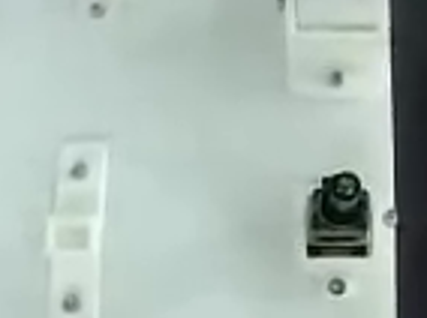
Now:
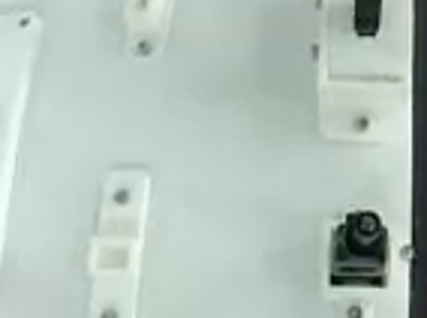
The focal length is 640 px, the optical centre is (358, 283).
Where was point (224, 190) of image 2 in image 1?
[187, 158]
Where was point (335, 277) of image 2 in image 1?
[312, 247]
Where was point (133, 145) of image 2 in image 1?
[89, 115]
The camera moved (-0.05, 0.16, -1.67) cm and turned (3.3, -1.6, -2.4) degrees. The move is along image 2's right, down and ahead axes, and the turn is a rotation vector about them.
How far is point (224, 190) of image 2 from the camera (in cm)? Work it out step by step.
Match in image 1: (187, 158)
Lens distortion: too large to triangulate
Depth ~ 20.2 cm
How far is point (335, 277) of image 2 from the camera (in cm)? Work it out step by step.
Match in image 1: (312, 247)
Lens distortion: small
Corrected for the turn = (312, 247) rotated by (-3.3, 1.6, 2.4) degrees = (331, 282)
Shift in y = 282 - 277 = 5 px, too small to triangulate
Depth ~ 18.5 cm
